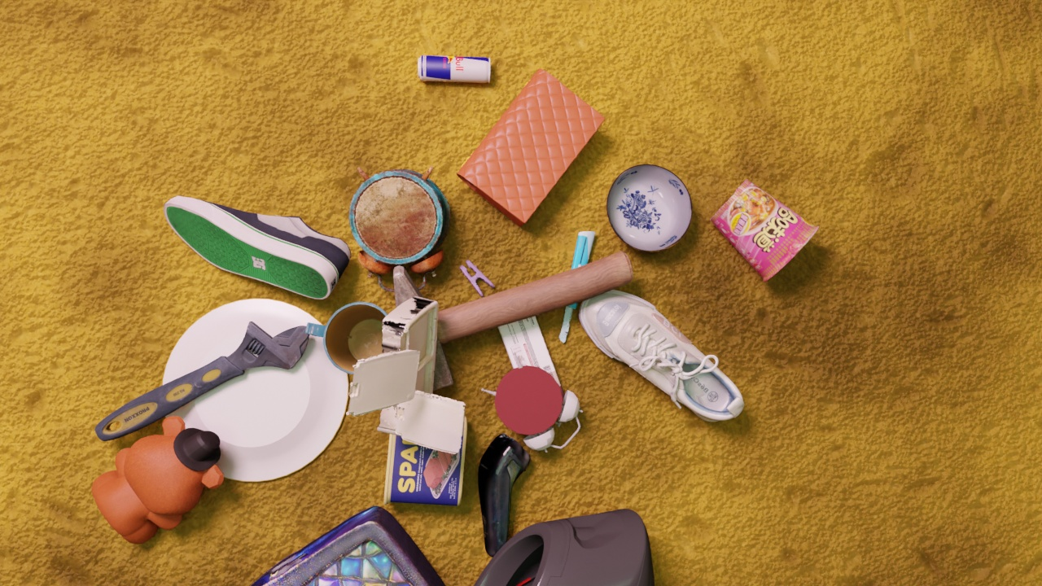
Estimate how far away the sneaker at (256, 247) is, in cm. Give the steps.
Edge pixels: (163, 211), (344, 271)
Actual span across the line of sight ≈ 23.7 cm
Apparent span = √((344 − 163)² + (271 − 211)²) = 191 px
Focal length ≈ 750 px
Depth = focal length × actual span / apparent span = 750 × 23.7 / 191 = 93.1 cm
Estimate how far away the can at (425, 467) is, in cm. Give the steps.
Edge pixels: (465, 419), (384, 502)
Actual span across the line of sight ≈ 14.4 cm
Apparent span = √((465 − 384)² + (502 − 419)²) = 116 px
Depth = focal length × actual span / apparent span = 750 × 14.4 / 116 = 93.1 cm
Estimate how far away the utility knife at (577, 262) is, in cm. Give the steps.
Edge pixels: (587, 230), (562, 343)
Actual span across the line of sight ≈ 15.1 cm
Apparent span = √((587 − 562)² + (343 − 230)²) = 116 px
Depth = focal length × actual span / apparent span = 750 × 15.1 / 116 = 97.6 cm
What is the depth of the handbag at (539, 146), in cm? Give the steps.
Edge pixels: (574, 93), (489, 202)
Actual span across the line of sight ≈ 17.9 cm
Apparent span = √((574 − 489)² + (202 − 93)²) = 138 px
Depth = focal length × actual span / apparent span = 750 × 17.9 / 138 = 97.3 cm
